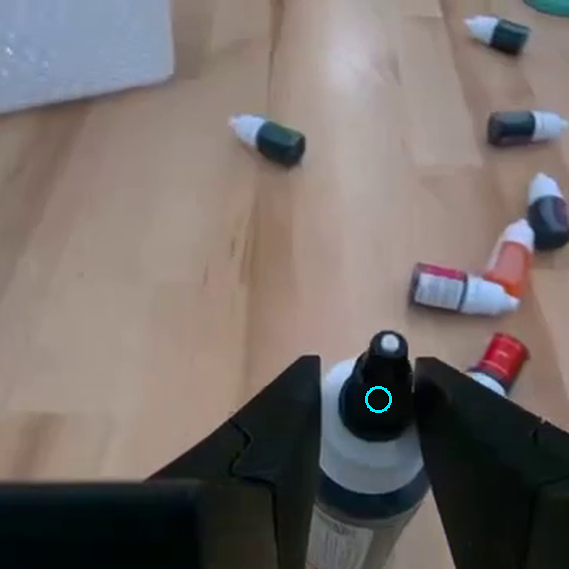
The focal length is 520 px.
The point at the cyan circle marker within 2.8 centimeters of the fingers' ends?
yes
